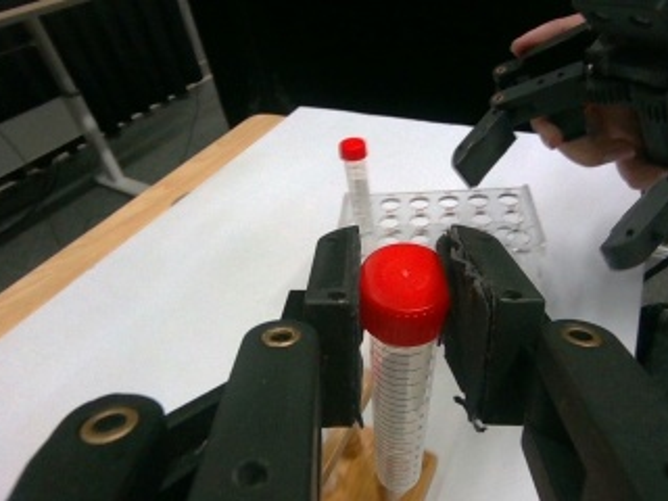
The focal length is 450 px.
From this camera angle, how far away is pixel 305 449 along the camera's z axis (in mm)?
50

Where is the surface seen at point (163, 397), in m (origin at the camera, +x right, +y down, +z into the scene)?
(-0.130, 0.113, 0.356)

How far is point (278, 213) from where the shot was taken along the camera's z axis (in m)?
0.52

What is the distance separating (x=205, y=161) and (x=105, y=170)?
1.40 meters

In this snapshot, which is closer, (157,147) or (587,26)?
(587,26)

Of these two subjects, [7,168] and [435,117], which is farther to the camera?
[7,168]

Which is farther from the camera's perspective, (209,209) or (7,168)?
(7,168)

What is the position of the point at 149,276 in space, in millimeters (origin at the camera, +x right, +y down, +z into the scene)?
(-187, 27, 472)

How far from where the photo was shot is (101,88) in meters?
2.22

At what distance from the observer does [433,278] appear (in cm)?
8.7

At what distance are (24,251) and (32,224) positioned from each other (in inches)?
7.29

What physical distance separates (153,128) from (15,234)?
846mm

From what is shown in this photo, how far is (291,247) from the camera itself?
470 millimetres

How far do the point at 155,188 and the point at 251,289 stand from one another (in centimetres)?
29.9

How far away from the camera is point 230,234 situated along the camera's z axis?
1.653 ft

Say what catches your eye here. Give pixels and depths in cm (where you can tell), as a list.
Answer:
- wooden rack [378,474]
- clear rack [441,213]
- tube [401,401]: 10.4 cm

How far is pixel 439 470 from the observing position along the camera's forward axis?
27.9cm

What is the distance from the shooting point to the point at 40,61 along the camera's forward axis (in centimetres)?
190.5
